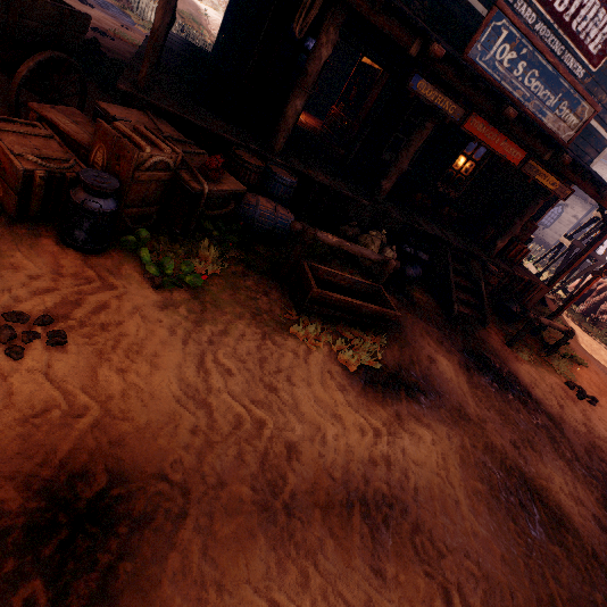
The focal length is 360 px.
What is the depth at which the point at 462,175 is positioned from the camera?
9866 mm

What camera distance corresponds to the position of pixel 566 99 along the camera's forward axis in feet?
22.5

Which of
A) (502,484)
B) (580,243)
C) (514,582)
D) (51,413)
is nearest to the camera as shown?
(51,413)

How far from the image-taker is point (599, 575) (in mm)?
4028

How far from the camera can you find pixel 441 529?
3.40 m

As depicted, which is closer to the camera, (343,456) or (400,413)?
(343,456)

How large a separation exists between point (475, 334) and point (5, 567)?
7.84 m

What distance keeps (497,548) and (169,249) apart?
470 centimetres

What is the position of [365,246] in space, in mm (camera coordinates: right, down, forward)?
(1211, -1130, 7066)

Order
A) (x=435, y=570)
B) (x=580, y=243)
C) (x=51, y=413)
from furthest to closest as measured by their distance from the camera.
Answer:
(x=580, y=243), (x=435, y=570), (x=51, y=413)

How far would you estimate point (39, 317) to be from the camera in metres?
2.92

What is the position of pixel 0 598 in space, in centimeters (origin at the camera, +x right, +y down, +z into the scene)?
(-144, 140, 179)

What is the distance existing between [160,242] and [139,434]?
2377 mm

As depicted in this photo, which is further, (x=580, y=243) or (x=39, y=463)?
(x=580, y=243)

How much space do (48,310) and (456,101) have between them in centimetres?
695

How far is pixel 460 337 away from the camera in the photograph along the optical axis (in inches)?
285

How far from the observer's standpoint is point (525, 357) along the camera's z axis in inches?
320

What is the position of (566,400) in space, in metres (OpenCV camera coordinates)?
(5.36, 1.97, 7.46)

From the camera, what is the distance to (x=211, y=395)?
322 centimetres

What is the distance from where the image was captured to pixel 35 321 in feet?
9.47

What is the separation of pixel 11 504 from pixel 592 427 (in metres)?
8.89

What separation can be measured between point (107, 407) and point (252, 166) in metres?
4.20

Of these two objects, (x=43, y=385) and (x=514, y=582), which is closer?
(x=43, y=385)
